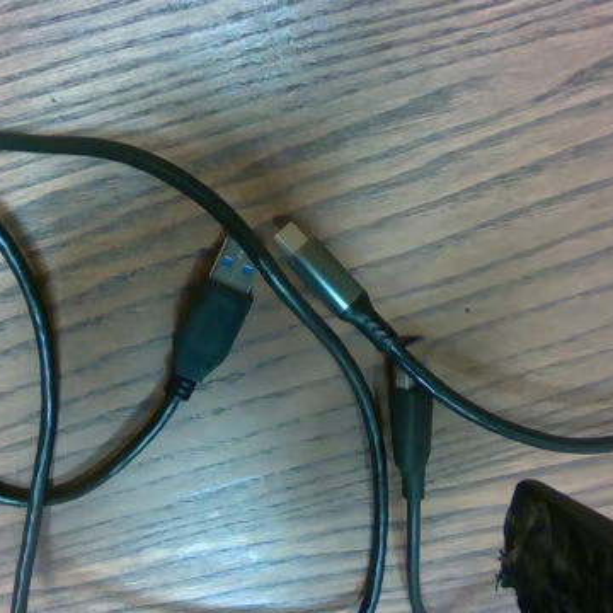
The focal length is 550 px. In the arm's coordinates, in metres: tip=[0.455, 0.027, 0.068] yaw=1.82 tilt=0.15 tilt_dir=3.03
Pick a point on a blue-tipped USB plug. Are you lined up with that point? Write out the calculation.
Blue-tipped USB plug: pixel (220, 297)
Going straight down, the gripper lands at: (229, 363)
Gap right in the image ≈ -0.002 m
Gap up in the image ≈ 0.019 m
Image right, in the arm's axes = (cos(yaw), sin(yaw)) = (cos(1.82), sin(1.82)) = (-0.247, 0.969)
Image up, in the arm's axes = (-sin(yaw), cos(yaw)) = (-0.969, -0.247)
Move = gap right × image right + gap up × image up = -0.002 × (-0.247, 0.969) + 0.019 × (-0.969, -0.247) = (-0.018, -0.007) m
Goal = tip + move = (0.455, 0.027) + (-0.018, -0.007) = (0.437, 0.020) m
Length of the move = √((-0.018)² + (-0.007)²) = 0.019 m
Lined up (within 0.02 m)? 0.019 < 0.02, so yes
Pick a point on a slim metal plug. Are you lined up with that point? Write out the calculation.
Slim metal plug: pixel (317, 274)
Going straight down, the gripper lands at: (229, 363)
Gap right in the image ≈ 0.023 m
Gap up in the image ≈ 0.026 m
Image right, in the arm's axes = (cos(yaw), sin(yaw)) = (cos(1.82), sin(1.82)) = (-0.247, 0.969)
Image up, in the arm's axes = (-sin(yaw), cos(yaw)) = (-0.969, -0.247)
Move = gap right × image right + gap up × image up = 0.023 × (-0.247, 0.969) + 0.026 × (-0.969, -0.247) = (-0.031, 0.016) m
Goal = tip + move = (0.455, 0.027) + (-0.031, 0.016) = (0.424, 0.043) m
Length of the move = √((-0.031)² + 0.016²) = 0.035 m
Lined up (within 0.02 m)? 0.035 ≥ 0.02, so no
